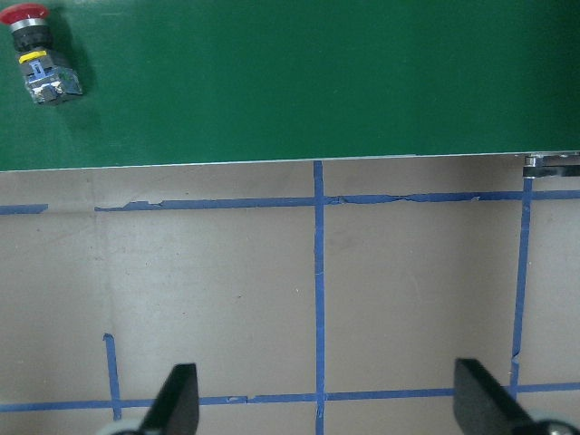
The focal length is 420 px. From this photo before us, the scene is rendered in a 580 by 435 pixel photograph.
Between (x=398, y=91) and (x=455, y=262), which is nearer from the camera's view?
(x=398, y=91)

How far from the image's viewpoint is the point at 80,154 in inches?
15.20

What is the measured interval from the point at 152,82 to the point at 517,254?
0.436m

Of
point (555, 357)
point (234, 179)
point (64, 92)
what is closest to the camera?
point (64, 92)

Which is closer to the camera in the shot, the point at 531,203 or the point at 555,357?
the point at 531,203

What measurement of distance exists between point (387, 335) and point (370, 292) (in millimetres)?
59

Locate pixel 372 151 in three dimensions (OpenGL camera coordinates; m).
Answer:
(0.074, 0.061, -0.391)

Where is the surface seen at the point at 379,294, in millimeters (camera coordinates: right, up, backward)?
(102, -91, -493)

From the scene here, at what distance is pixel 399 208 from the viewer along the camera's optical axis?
18.80 inches

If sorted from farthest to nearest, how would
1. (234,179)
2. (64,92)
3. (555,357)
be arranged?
(555,357)
(234,179)
(64,92)

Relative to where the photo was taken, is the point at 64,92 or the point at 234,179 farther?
the point at 234,179

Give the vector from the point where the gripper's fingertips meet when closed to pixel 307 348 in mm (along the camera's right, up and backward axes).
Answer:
(7, -98, -342)

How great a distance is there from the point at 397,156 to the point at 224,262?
224 mm

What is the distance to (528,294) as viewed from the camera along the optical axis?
0.499 metres

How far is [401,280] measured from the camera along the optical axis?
491 millimetres

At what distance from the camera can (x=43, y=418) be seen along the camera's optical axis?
0.507 meters

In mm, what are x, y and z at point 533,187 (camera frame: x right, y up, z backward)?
(274, 35, -478)

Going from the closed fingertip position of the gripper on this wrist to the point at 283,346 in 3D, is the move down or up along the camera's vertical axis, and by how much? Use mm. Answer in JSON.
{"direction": "down", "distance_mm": 96}

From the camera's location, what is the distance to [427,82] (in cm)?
38.4

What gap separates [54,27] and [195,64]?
0.421 feet

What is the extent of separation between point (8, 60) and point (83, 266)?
22.3 centimetres

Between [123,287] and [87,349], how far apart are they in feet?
0.291

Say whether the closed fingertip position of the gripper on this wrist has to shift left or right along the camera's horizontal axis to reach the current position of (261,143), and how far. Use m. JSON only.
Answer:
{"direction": "left", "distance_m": 0.040}

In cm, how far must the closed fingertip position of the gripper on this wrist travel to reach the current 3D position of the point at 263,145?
26.2

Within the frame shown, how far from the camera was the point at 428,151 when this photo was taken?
0.393 m

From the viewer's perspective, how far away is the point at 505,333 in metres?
0.506

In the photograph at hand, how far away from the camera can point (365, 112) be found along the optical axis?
38.6 cm
